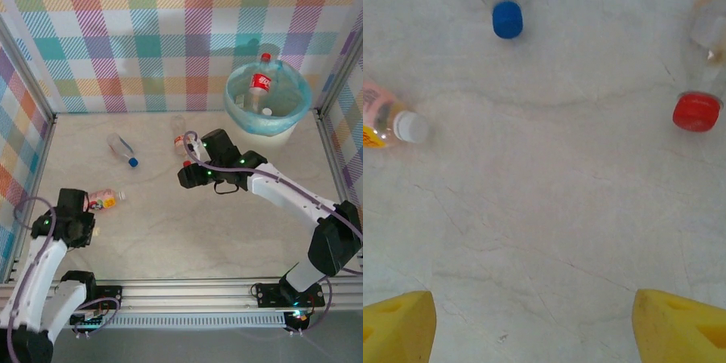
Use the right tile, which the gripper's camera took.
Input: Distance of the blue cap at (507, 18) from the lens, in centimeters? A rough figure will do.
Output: Its depth is about 31cm.
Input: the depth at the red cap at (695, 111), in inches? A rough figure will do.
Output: It's roughly 9in from the lens.
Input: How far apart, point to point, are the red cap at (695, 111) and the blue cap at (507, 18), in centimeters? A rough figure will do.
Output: The distance is about 20cm.
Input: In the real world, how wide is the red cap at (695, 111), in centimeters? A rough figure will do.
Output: Just about 3cm.
